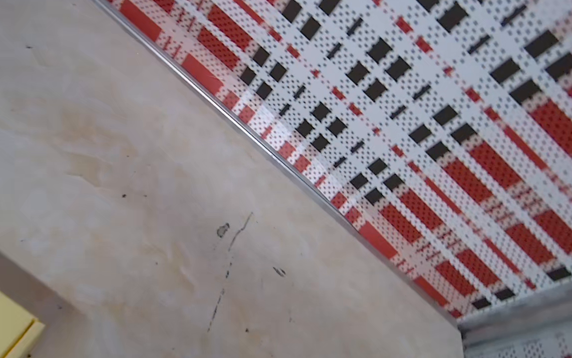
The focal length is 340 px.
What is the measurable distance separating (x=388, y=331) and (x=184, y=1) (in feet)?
1.573

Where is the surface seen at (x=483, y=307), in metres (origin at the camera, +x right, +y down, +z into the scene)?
(0.291, 0.185, 0.561)

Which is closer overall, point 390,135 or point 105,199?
point 105,199

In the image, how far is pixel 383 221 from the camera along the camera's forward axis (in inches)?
21.37

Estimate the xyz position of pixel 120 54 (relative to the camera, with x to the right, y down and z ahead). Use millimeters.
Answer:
(-202, -141, 391)

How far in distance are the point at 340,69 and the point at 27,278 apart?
0.400 m

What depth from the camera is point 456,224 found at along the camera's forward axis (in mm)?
517

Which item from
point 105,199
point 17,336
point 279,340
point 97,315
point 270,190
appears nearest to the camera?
point 17,336

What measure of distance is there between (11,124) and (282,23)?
325 millimetres

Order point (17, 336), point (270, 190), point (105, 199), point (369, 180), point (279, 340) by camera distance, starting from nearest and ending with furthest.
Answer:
point (17, 336), point (105, 199), point (279, 340), point (270, 190), point (369, 180)

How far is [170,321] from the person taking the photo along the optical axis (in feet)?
0.844

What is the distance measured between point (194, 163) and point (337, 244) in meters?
0.213

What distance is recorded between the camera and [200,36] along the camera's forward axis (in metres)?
0.477

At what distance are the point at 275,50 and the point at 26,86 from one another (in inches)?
11.75

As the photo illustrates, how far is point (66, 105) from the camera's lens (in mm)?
303

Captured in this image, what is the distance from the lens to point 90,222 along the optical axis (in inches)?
10.11

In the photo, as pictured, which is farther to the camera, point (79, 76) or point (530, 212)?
point (530, 212)

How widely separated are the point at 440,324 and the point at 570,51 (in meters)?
0.337

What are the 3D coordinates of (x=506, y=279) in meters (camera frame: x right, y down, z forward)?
(0.304, 0.135, 0.531)

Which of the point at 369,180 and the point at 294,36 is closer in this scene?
the point at 294,36

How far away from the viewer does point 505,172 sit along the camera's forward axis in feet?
1.532

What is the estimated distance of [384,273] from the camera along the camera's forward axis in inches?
19.38

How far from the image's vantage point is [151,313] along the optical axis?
0.821ft
